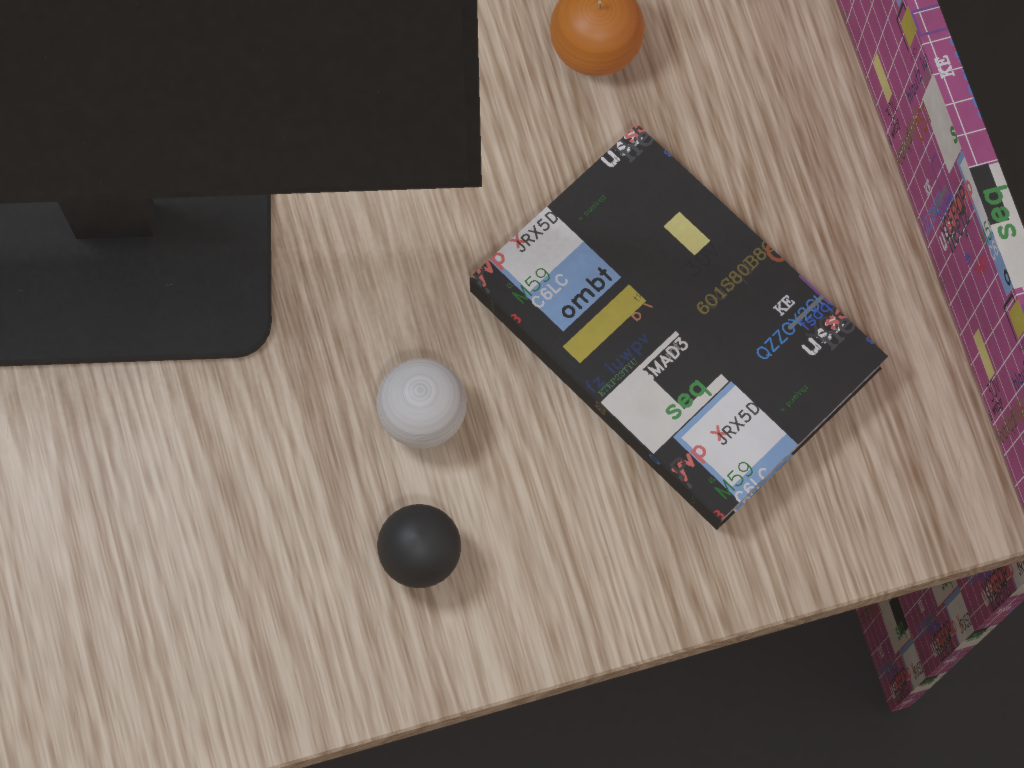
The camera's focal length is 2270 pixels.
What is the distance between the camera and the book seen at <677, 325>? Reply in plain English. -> That's 5.2 feet.
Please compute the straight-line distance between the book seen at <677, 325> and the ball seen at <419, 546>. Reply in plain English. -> approx 0.8 feet
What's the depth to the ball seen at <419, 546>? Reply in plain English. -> 4.9 feet.
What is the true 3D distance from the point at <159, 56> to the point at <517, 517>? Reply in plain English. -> About 1.4 feet, straight-line.
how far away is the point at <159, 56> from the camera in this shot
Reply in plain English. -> The depth is 4.3 feet.
